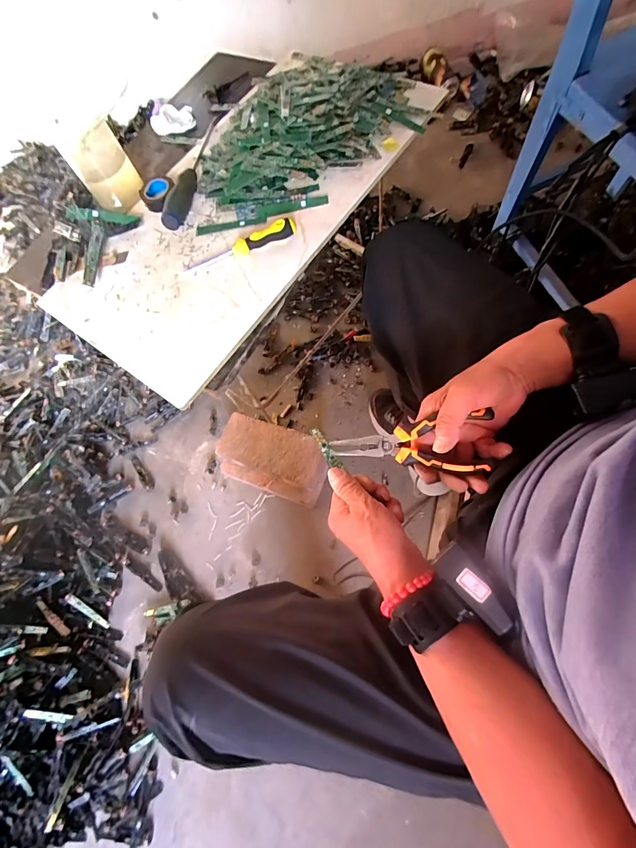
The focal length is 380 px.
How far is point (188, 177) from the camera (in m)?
0.574
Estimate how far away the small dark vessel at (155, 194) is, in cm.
57.5
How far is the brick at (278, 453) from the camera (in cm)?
84.2
